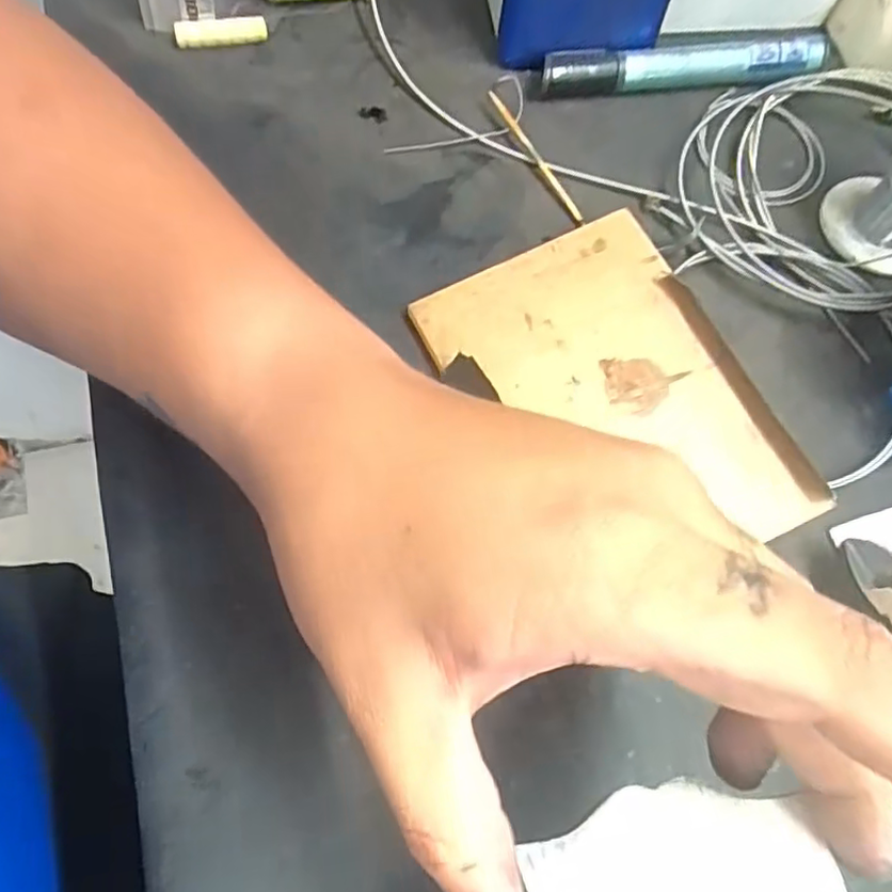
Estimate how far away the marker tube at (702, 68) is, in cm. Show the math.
Edges: (540, 75), (831, 53)
Actual size ~ 14.4 cm
Size in the image = sqrt((831 - 540)**2 + (75 - 53)**2) = 292 px
Focal length ~ 640 px
Distance from the camera = focal length * actual size / size in the image = 640 * 14.4 / 292 = 31.6 cm
